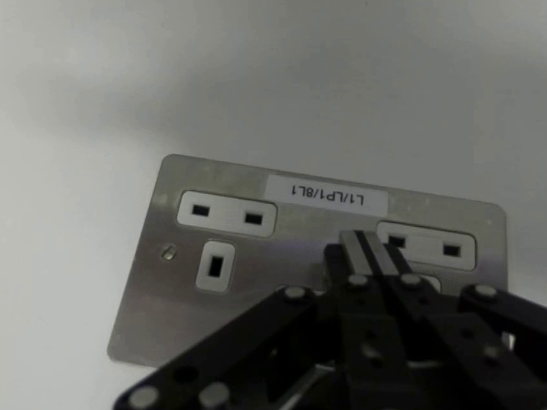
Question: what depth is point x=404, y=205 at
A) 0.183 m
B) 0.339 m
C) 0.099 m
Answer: A

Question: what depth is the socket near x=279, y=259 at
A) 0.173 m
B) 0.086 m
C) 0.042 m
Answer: A

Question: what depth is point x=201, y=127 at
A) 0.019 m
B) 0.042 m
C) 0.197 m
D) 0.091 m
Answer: C

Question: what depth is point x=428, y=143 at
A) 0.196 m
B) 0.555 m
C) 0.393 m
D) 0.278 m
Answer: A

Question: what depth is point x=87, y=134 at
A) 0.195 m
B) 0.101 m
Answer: A

